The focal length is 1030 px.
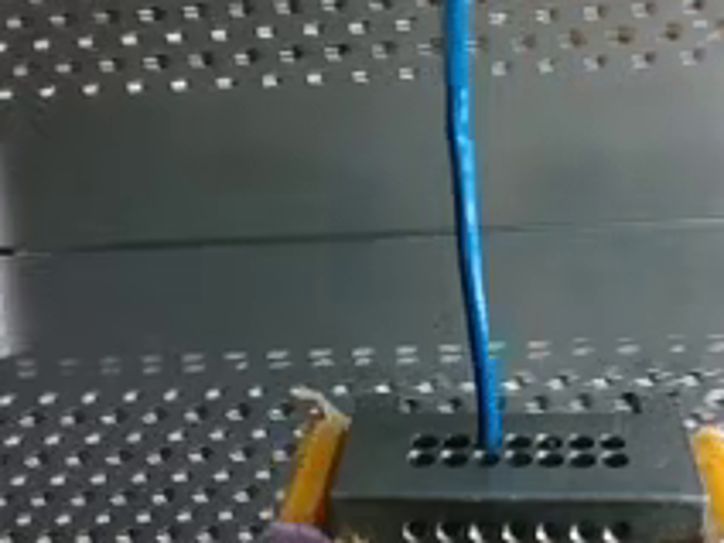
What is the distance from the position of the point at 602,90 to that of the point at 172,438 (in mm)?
255

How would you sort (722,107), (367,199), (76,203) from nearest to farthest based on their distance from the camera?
(722,107), (367,199), (76,203)

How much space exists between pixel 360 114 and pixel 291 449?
0.16 m

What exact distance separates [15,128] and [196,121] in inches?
3.25

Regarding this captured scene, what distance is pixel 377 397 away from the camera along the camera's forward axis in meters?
0.47

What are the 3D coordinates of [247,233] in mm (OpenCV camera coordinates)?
(-50, -17, 473)

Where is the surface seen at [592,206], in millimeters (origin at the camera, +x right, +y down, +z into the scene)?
(99, -28, 436)

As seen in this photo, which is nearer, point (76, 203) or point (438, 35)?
point (438, 35)

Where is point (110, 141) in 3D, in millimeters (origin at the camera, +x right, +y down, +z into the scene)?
(-109, -57, 478)

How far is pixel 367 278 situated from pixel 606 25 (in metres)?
0.15

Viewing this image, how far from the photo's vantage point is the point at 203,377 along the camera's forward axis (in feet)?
1.61

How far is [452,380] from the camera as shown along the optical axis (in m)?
0.46

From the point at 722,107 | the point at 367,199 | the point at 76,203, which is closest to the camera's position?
the point at 722,107

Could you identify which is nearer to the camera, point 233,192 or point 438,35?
point 438,35

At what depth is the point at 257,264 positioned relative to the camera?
47.4 cm

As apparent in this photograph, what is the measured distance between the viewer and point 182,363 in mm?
491

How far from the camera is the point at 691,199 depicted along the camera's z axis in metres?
0.43

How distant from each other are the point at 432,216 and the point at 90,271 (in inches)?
6.28

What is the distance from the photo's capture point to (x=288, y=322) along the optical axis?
1.562 feet

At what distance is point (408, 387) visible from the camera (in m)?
0.47

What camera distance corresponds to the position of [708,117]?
41.9 cm

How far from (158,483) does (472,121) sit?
22.7cm

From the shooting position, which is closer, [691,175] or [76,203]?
[691,175]
